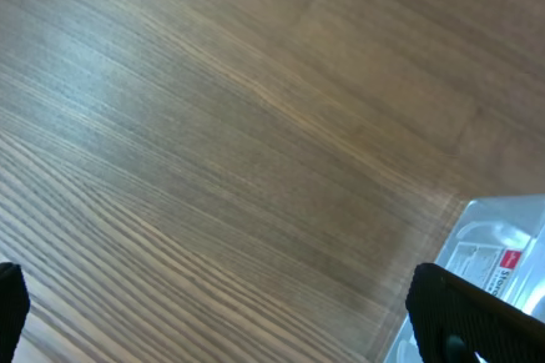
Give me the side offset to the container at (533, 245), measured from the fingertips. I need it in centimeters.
17.6 centimeters to the right.
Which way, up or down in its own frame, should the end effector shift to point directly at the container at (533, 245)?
Down.
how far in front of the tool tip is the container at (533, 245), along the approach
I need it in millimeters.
About 106 millimeters.
